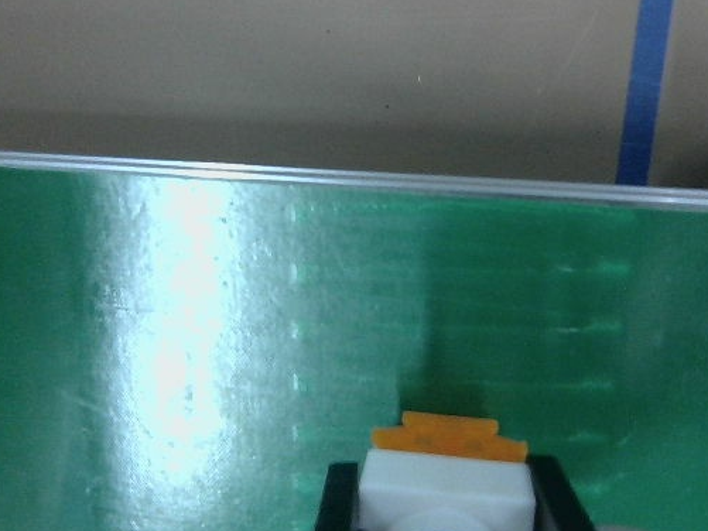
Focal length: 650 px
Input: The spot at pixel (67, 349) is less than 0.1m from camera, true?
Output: no
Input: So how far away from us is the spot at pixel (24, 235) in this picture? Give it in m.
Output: 0.181m, roughly.
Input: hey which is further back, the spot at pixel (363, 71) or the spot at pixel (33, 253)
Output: The spot at pixel (363, 71) is the more distant one.
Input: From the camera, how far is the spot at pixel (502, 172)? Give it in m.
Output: 0.217m.
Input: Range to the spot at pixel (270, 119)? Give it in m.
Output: It's roughly 0.226m from the lens.
